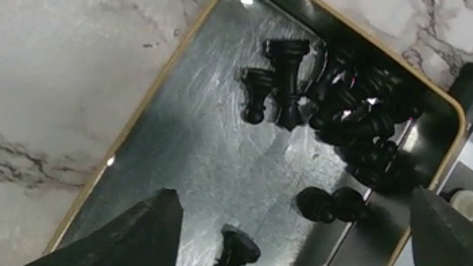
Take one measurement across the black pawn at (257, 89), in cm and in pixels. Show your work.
Actual size ~ 2.4 cm
Edge pixels: (257, 68), (257, 123)
Size in pixels = 123 - 68 = 55 px
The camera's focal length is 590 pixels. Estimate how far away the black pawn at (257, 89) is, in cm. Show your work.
Depth = focal length * actual size / size in pixels = 590 * 2.4 / 55 = 25.7 cm
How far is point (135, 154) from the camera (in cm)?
24.8
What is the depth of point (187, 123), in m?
0.25
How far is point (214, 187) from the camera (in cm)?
26.1
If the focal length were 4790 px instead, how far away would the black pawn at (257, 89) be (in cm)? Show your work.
Depth = focal length * actual size / size in pixels = 4790 * 2.4 / 55 = 209.0 cm
